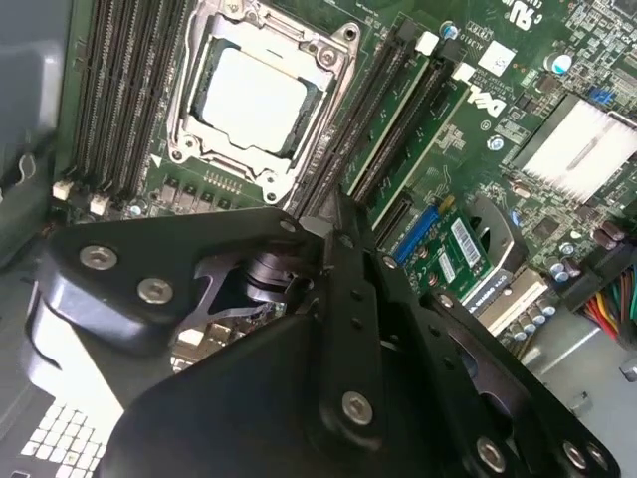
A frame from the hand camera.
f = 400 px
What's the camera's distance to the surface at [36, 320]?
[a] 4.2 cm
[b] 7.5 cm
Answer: b
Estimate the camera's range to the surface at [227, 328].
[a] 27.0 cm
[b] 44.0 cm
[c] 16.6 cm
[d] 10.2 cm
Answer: a
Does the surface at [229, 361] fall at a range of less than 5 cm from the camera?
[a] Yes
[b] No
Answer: b
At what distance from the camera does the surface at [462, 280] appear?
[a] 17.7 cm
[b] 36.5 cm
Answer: a
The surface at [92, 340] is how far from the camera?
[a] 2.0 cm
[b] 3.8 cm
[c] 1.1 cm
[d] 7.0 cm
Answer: d
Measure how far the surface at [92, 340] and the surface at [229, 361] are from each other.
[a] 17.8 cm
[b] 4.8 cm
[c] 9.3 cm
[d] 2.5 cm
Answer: d
